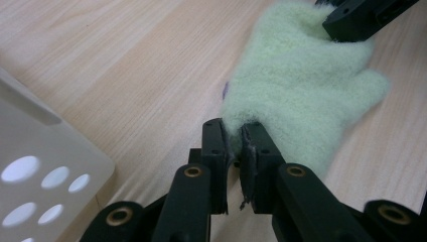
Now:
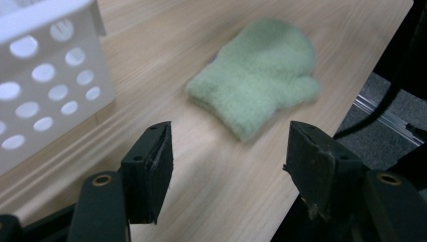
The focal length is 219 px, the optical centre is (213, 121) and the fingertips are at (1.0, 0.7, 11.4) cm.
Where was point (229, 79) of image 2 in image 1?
[259, 106]
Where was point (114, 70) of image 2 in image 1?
[110, 122]
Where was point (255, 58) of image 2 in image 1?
[288, 66]
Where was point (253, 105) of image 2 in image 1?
[307, 135]
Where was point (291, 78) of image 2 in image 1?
[348, 78]
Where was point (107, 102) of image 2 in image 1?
[106, 177]
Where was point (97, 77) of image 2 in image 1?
[75, 168]
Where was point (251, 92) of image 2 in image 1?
[299, 116]
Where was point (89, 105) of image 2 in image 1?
[79, 195]
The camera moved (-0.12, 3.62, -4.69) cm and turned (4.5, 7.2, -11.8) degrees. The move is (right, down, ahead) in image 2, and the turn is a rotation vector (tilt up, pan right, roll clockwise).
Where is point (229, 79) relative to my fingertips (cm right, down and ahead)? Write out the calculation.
Match in image 1: (259, 106)
Lens distortion: small
Corrected for the turn = (259, 106) rotated by (-4.5, -7.2, 11.8) degrees = (231, 130)
Parallax in y = 130 - 79 = 51 px
Pixels from centre = 130 - 121 = 9 px
Depth = (focal length * move down - pixels from centre * move ahead) / parallax = (219 * 3.62 - 9 * (-4.69)) / 51 = (792.78 - (-42.21)) / 51 = 834.99 / 51 = 16.4 cm
Right of the camera = (x - centre x) * depth / focal length = (229 - 213) * 16.4 / 219 = 1.2 cm
Down from the camera = (y - centre y) * depth / focal length = (79 - 121) * 16.4 / 219 = -3.1 cm
Offset = (right, down, depth) - fingertips = (1.2, -3.1, 16.4) - (1.0, 0.7, 11.4) = (0.2, -3.8, 5.0) cm
Would the fingertips close on that exact spot? no
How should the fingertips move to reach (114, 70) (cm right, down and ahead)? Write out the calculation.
Match in image 1: (110, 122)
Lens distortion: small
Corrected for the turn = (110, 122) rotated by (-4.5, -7.2, 11.8) degrees = (75, 114)
Parallax in y = 114 - 70 = 44 px
Pixels from centre = 114 - 121 = -7 px
Depth = (focal length * move down - pixels from centre * move ahead) / parallax = (219 * 3.62 - (-7) * (-4.69)) / 44 = (792.78 - 32.83) / 44 = 759.95 / 44 = 17.3 cm
Right of the camera = (x - centre x) * depth / focal length = (114 - 213) * 17.3 / 219 = -7.8 cm
Down from the camera = (y - centre y) * depth / focal length = (70 - 121) * 17.3 / 219 = -4.0 cm
Offset = (right, down, depth) - fingertips = (-7.8, -4.0, 17.3) - (1.0, 0.7, 11.4) = (-8.8, -4.7, 5.9) cm
Would the fingertips close on that exact spot? no
